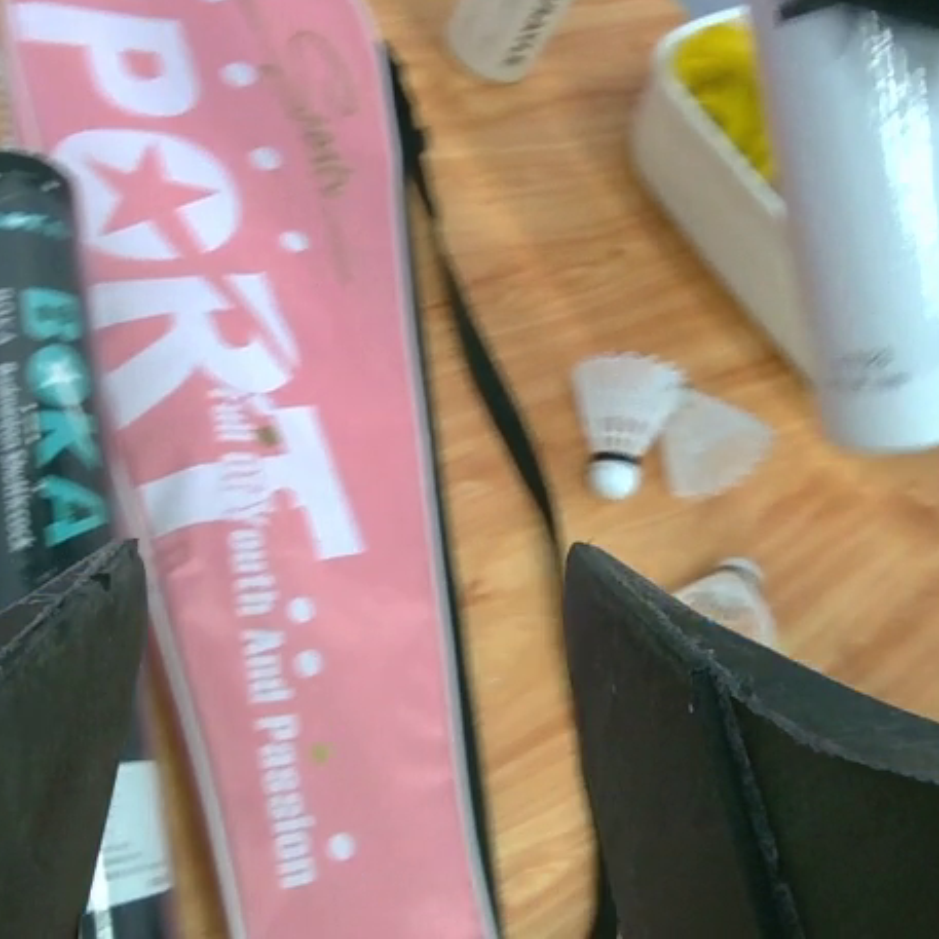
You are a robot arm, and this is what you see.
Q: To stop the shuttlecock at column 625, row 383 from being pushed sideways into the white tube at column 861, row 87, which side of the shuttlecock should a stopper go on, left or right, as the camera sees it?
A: right
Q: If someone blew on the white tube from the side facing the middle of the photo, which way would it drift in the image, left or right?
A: right
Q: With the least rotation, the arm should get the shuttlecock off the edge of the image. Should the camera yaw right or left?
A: left
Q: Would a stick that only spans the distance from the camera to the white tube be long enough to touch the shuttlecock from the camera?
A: no
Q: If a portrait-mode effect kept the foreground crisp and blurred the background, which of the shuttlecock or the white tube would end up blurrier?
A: the shuttlecock
